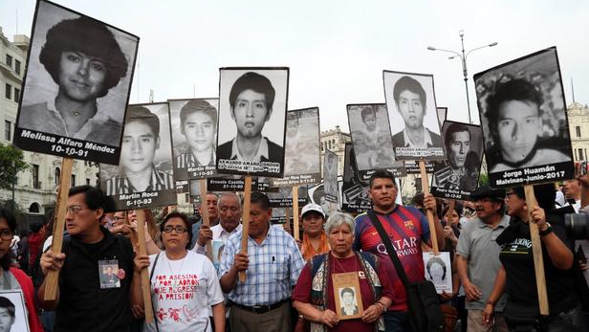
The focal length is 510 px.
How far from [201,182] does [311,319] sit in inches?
111

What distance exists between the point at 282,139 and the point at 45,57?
8.30 ft

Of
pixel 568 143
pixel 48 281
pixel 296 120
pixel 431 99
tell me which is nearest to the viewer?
pixel 48 281

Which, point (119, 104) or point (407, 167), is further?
point (407, 167)

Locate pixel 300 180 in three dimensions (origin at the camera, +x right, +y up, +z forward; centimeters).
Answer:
(10, -23, 825)

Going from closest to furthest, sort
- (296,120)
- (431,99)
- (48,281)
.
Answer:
(48,281) < (431,99) < (296,120)

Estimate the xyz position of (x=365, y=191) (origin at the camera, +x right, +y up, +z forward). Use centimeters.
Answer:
(130, -47, 925)

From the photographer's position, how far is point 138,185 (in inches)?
202

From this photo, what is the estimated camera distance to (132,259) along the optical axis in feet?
13.8

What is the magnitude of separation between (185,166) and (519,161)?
15.6 ft

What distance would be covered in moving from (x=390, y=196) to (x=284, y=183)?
11.1 ft

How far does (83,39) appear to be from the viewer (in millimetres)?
3970

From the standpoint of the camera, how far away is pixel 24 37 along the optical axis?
55266 millimetres

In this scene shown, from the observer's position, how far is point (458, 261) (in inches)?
220

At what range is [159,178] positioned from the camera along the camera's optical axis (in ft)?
17.1

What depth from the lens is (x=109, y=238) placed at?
4.11 meters

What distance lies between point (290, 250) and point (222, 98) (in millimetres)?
1743

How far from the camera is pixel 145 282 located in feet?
13.6

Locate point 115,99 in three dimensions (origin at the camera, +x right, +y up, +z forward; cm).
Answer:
(-148, 54, 421)

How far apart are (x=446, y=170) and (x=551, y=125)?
379 cm

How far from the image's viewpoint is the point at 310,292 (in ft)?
14.5

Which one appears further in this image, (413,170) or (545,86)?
(413,170)

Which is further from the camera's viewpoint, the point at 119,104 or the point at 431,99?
the point at 431,99
